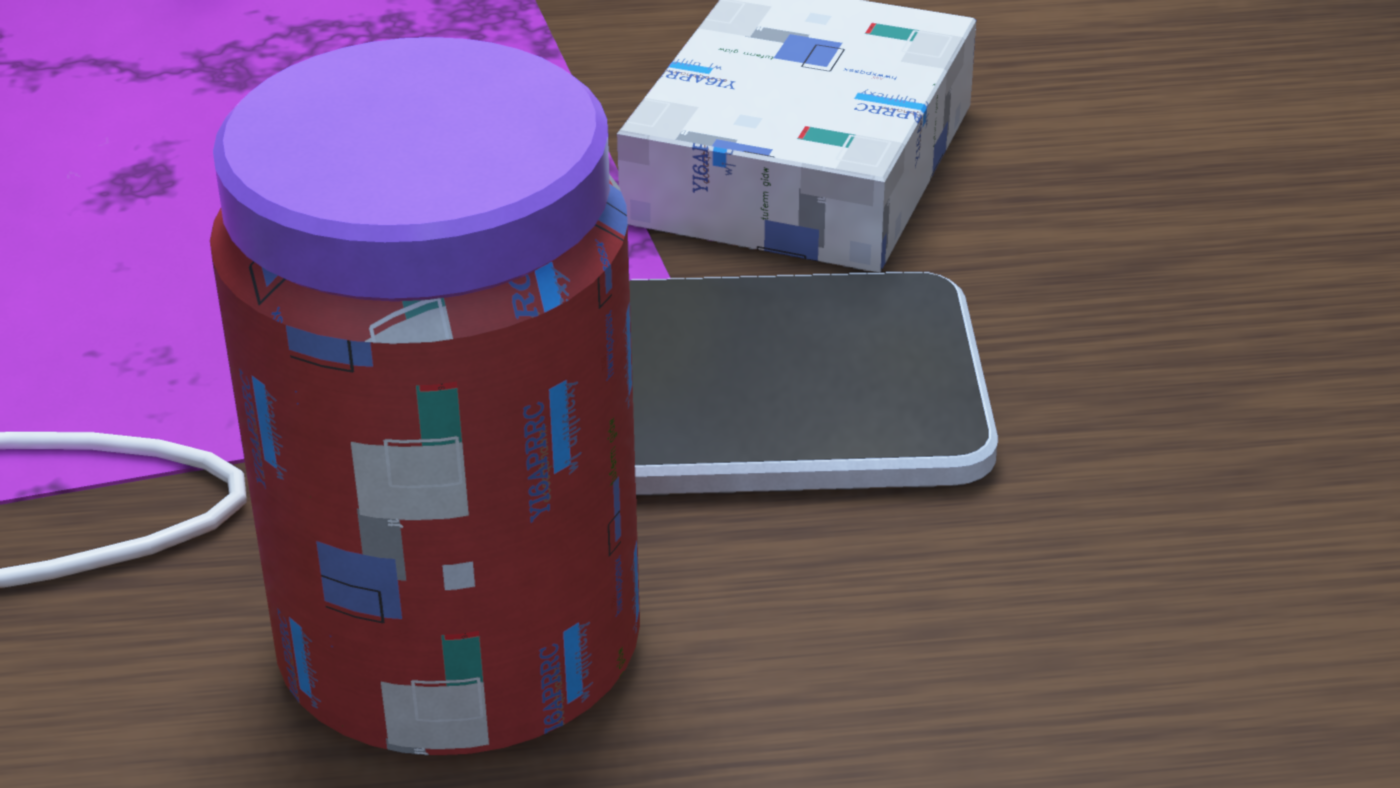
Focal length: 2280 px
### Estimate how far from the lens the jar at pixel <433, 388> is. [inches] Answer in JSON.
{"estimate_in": 15.1}

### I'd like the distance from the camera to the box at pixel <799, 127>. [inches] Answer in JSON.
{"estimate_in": 22.8}

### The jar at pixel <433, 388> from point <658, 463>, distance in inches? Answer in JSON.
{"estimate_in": 4.9}

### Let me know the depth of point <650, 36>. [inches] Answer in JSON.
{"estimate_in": 26.8}

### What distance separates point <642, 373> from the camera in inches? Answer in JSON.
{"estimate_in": 20.8}

